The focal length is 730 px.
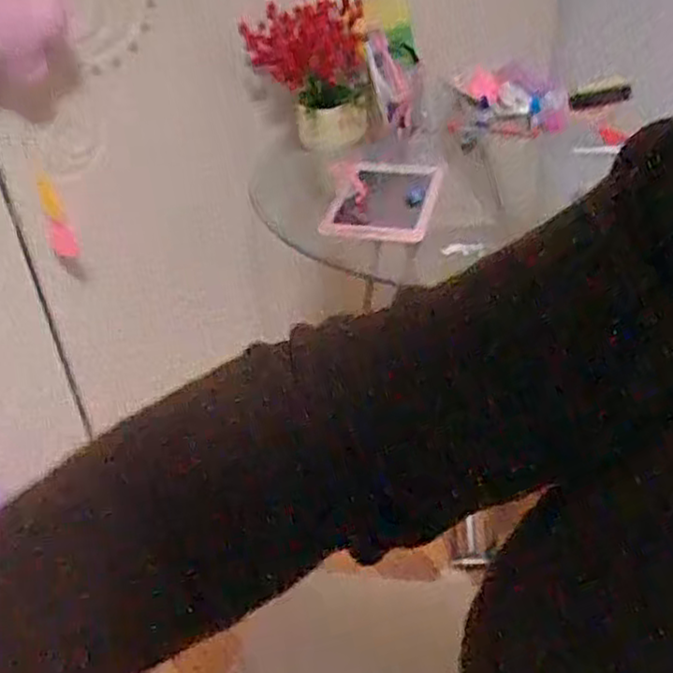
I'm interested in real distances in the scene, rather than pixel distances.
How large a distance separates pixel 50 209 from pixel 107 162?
110mm

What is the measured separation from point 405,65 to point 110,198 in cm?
50.5

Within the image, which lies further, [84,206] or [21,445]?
[21,445]

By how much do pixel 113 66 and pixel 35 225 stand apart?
26.0cm

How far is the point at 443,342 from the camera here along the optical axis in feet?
0.987

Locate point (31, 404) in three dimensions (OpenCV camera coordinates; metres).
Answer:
(-0.573, 0.128, 1.367)

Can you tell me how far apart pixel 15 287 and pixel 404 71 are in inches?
27.55

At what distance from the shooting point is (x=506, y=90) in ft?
3.897

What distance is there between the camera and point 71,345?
1.349m

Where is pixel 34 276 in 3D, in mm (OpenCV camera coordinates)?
(-482, -96, 1157)

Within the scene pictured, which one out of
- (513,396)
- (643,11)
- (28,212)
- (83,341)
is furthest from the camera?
(83,341)

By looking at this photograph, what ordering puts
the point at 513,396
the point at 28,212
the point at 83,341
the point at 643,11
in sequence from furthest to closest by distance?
the point at 83,341
the point at 643,11
the point at 28,212
the point at 513,396

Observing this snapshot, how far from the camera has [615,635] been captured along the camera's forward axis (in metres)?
0.315

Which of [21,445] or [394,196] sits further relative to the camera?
[21,445]

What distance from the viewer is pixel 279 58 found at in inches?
44.69

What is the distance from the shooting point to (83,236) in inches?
45.01

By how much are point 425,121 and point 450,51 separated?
18.7cm

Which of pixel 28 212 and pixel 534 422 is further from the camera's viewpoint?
pixel 28 212

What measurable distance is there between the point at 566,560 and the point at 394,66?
927 millimetres

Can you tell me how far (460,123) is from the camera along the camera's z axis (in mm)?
1136

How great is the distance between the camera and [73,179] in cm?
104.4

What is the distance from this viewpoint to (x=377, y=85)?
3.484ft

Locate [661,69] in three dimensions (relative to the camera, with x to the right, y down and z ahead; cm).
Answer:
(53.0, -43.6, 118.5)
